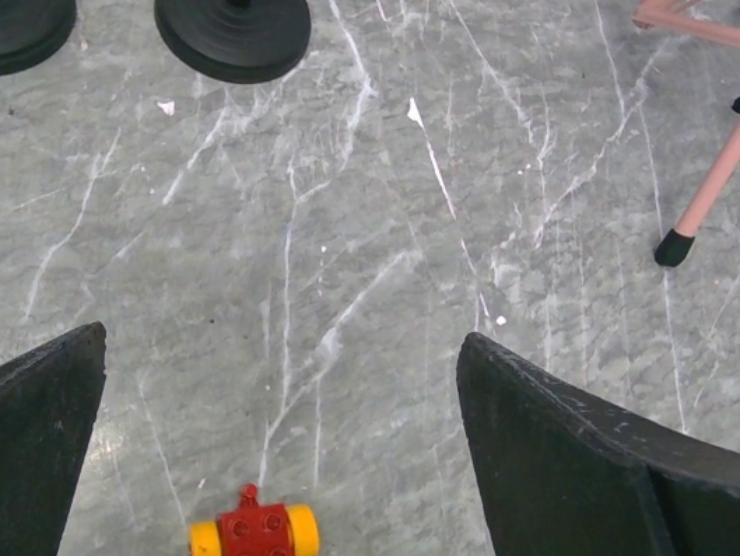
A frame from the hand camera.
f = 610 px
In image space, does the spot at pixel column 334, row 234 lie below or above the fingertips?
Above

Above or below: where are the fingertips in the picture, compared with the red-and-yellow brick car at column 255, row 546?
Above

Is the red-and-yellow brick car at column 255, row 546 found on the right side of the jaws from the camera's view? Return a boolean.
False

